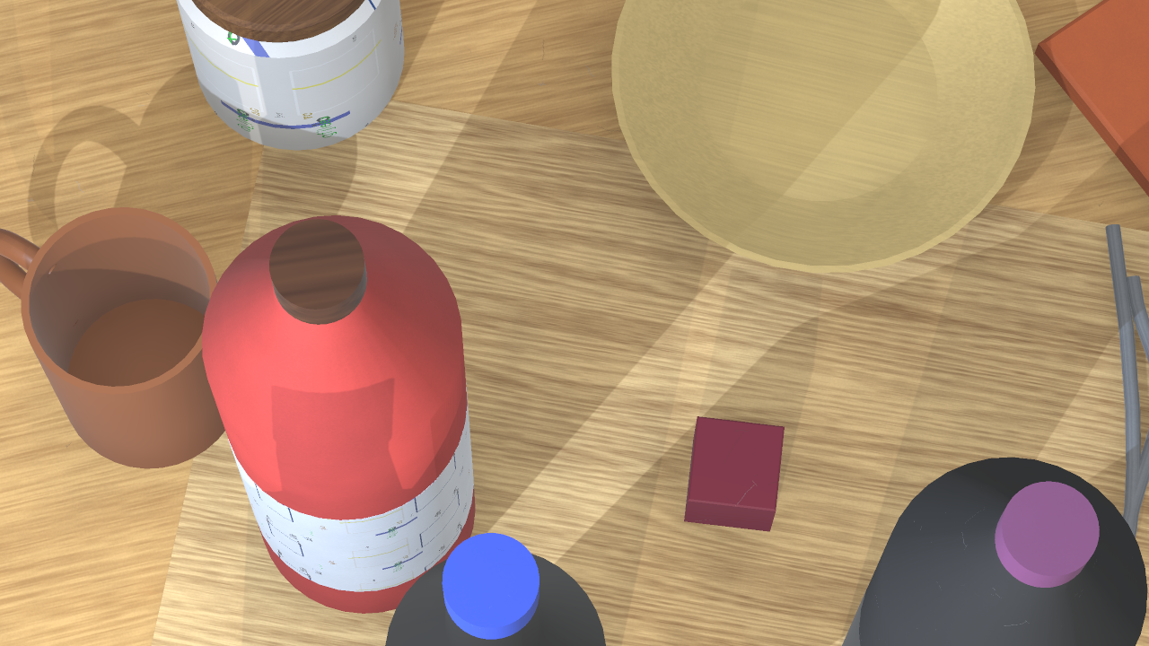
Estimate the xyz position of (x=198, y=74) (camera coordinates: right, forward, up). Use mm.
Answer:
(-156, 1332, 103)

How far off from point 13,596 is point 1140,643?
1.489 ft

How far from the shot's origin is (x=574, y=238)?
1344 mm

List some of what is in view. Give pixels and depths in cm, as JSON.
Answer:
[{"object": "mug", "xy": [121, 331], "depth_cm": 132.5}]

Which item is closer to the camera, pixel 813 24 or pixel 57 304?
pixel 57 304

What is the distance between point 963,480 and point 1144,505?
0.899ft

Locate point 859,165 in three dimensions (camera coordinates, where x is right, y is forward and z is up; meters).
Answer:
(0.120, 1.350, 0.066)

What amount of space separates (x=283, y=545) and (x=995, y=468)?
0.984 feet

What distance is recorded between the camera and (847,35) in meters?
1.368

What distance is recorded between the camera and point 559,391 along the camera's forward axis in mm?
1323

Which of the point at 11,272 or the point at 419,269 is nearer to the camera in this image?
the point at 419,269

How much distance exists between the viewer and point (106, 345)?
4.341 ft

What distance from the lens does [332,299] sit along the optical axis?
1008mm

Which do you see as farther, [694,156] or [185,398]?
[694,156]

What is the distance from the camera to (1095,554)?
1.018 metres

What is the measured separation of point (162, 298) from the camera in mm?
1328

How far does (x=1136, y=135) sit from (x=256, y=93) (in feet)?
1.204

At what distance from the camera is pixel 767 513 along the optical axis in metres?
1.279
